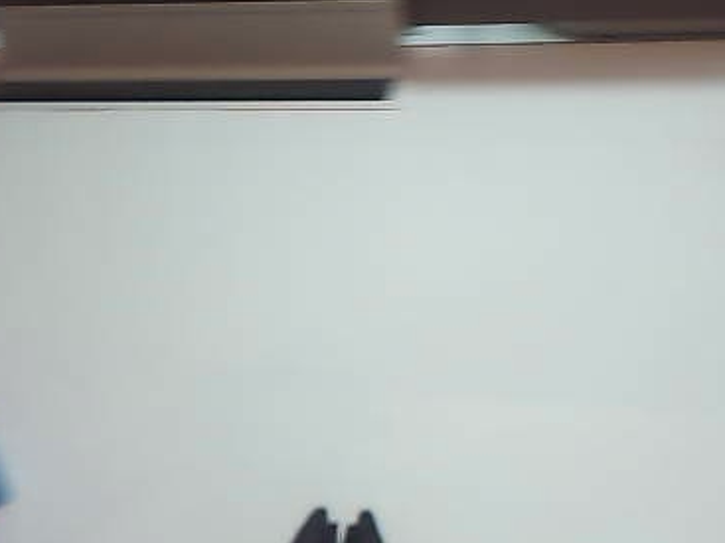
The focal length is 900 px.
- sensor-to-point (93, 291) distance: 0.473 metres
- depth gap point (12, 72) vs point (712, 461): 0.494 metres
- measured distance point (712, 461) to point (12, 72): 0.707 metres
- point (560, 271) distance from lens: 0.447 metres
